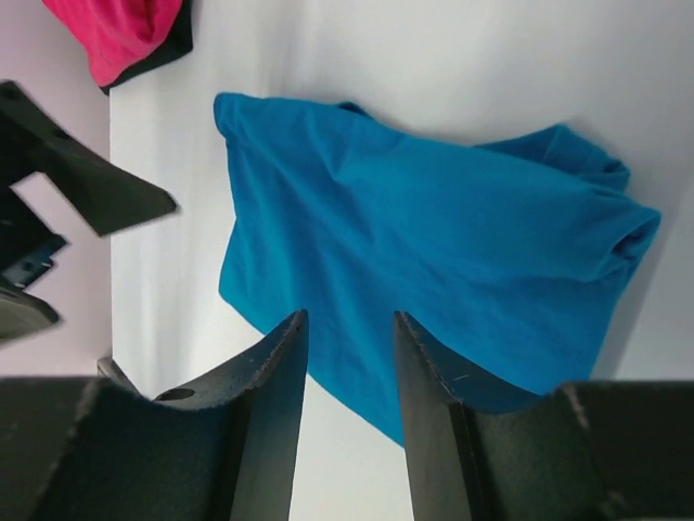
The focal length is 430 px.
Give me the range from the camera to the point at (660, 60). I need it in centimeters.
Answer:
Approx. 19.1 centimeters.
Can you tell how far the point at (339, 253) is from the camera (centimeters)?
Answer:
Approx. 31.0 centimeters.
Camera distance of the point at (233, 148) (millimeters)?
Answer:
Approx. 381 millimeters.
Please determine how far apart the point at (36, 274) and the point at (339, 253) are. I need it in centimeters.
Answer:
Approx. 19.6 centimeters.
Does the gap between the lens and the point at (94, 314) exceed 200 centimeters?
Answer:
Nope.
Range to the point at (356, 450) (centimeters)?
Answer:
Approx. 34.4 centimeters.
